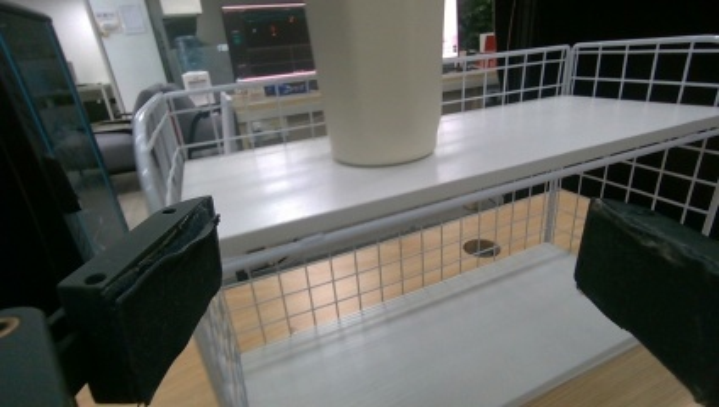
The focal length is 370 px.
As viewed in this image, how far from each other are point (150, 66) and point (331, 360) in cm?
468.0

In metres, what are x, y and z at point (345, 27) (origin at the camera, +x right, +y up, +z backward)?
(-0.007, 0.089, -0.186)

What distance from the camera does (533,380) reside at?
29.0 centimetres

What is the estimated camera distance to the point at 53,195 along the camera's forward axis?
1075mm

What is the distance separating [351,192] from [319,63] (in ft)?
0.260

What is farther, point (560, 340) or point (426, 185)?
point (560, 340)

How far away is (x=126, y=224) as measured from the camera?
1.708 metres

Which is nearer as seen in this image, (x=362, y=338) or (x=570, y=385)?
(x=570, y=385)

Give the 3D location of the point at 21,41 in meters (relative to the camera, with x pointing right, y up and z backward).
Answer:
(-1.021, 0.490, -1.106)

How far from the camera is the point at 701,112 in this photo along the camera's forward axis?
0.274 m

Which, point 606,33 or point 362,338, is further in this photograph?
point 606,33

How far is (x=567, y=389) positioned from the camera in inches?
11.41

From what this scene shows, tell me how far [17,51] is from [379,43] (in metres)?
1.383

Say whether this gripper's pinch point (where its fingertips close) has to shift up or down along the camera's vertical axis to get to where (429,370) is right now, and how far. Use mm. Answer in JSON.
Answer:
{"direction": "down", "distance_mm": 139}

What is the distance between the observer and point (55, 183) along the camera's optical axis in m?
1.091

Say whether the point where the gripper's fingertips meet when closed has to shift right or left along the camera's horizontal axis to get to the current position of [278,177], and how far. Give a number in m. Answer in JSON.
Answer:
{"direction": "left", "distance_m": 0.058}

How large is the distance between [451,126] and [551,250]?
250 millimetres

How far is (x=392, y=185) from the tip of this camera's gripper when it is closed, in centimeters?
8.0

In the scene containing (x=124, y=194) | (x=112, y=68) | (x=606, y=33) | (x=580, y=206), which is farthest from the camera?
(x=112, y=68)

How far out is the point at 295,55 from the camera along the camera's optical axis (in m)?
2.139

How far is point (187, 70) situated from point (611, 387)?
4.660m

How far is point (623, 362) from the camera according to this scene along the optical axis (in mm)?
308

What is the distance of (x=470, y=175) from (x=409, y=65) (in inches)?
2.62

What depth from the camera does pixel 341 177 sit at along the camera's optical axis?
0.209 meters

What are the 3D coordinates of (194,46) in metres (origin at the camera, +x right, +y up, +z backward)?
(-1.836, 1.744, -4.056)

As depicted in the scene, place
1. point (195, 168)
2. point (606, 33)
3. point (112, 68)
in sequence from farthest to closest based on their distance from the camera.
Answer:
point (112, 68) → point (606, 33) → point (195, 168)

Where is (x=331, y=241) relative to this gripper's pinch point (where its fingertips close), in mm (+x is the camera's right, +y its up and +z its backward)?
(-23, -15, -58)
